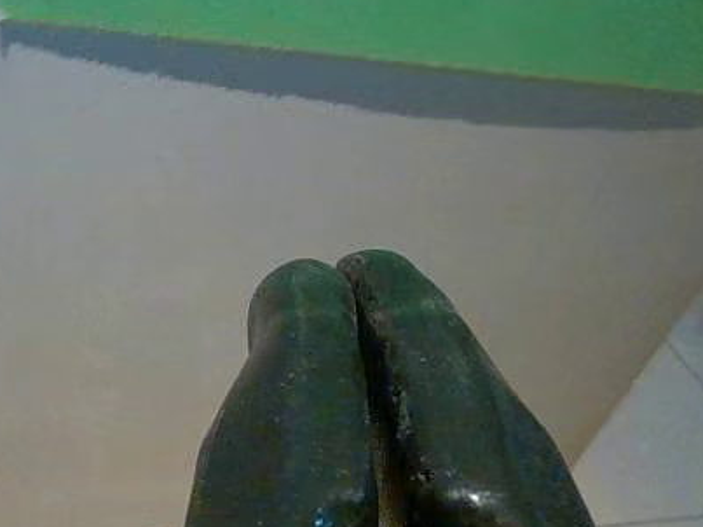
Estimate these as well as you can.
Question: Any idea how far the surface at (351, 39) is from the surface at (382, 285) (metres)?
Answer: 0.34

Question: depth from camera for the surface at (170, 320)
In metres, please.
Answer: 0.52

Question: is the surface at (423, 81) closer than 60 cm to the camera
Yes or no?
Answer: Yes

